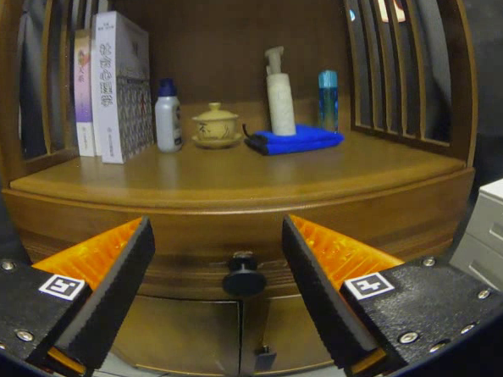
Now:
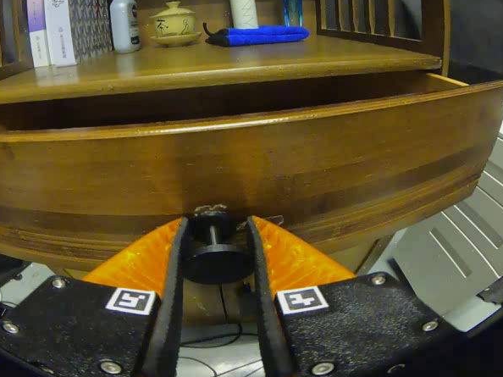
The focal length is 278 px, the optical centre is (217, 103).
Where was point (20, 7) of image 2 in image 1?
[68, 93]
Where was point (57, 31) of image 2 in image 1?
[105, 130]
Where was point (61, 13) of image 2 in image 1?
[110, 113]
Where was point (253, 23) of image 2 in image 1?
[290, 127]
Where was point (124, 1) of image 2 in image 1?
[169, 102]
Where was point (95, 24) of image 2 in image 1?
[140, 122]
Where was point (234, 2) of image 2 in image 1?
[273, 105]
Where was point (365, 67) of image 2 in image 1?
[393, 185]
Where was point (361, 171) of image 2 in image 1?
hidden
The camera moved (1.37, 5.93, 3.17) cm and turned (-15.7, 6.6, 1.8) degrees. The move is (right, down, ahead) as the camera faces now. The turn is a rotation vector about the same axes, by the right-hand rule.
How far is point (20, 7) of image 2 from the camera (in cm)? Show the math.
Same point in image 1: (68, 93)
Lens distortion: too large to triangulate
Estimated depth ≈ 31.7 cm
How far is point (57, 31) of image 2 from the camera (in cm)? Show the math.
Same point in image 1: (105, 130)
Lens distortion: too large to triangulate
Estimated depth ≈ 31.4 cm
